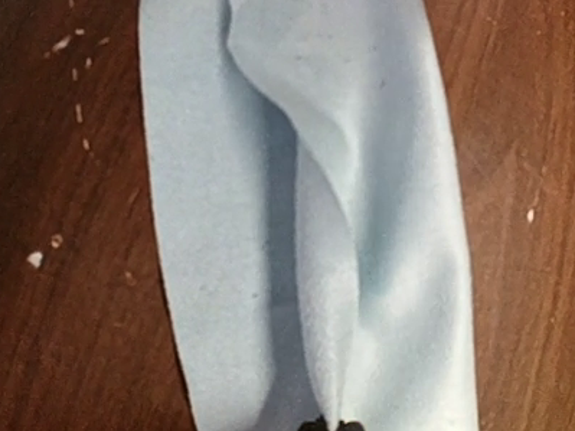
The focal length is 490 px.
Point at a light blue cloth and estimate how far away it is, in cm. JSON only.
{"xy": [307, 206], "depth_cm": 10.9}
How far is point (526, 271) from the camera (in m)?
0.127
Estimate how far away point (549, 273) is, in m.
0.130
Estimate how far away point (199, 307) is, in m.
0.098
